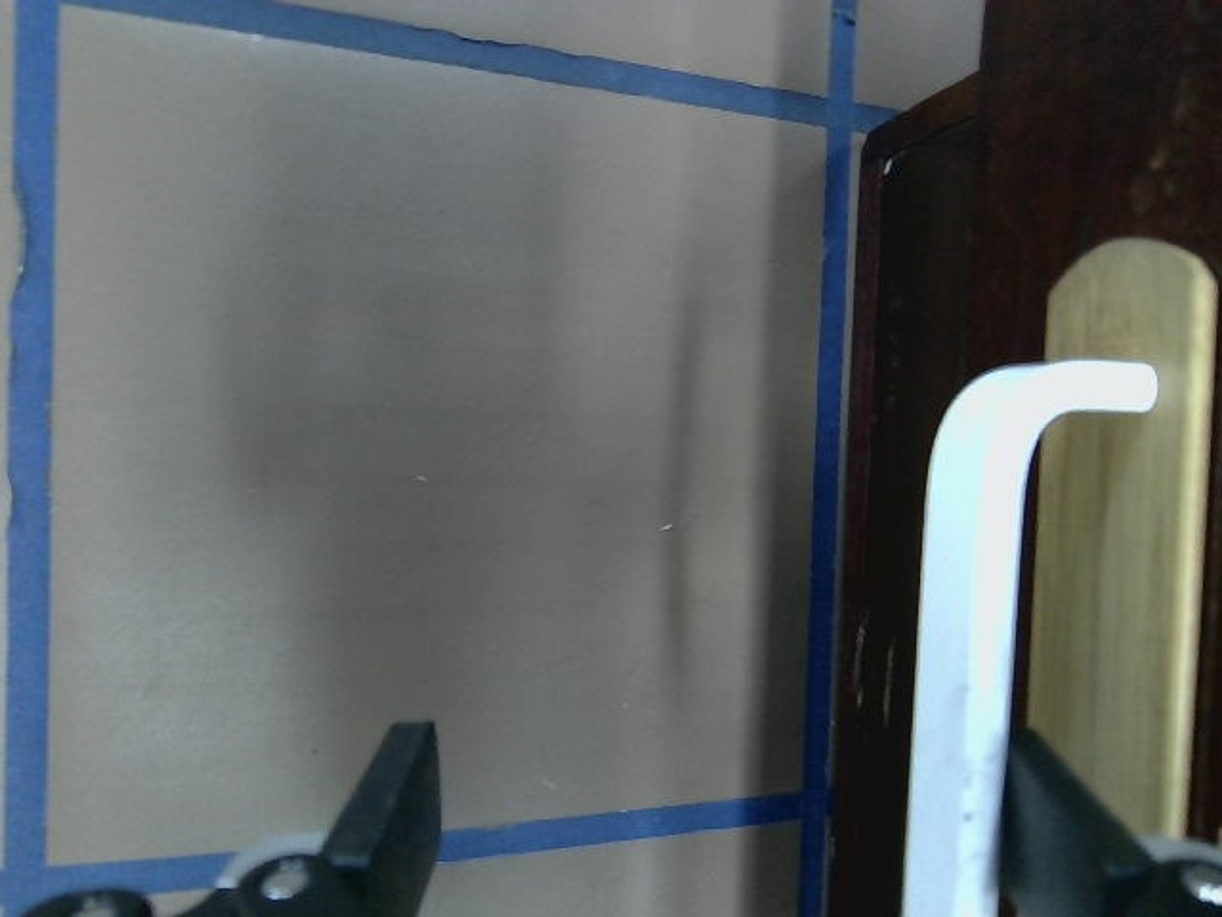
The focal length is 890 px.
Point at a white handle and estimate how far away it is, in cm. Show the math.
Pixel: (990, 430)
Edge pixels: (905, 870), (1064, 361)
Size in the image = √((1064 − 905)² + (870 − 361)²) = 533 px
Actual size ≈ 8.6 cm
Distance from the camera = focal length × actual size ÷ size in the image = 890 × 8.6 ÷ 533 = 14.4 cm
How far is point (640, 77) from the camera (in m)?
0.280
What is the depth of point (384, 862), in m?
0.117
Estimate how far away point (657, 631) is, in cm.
28.8
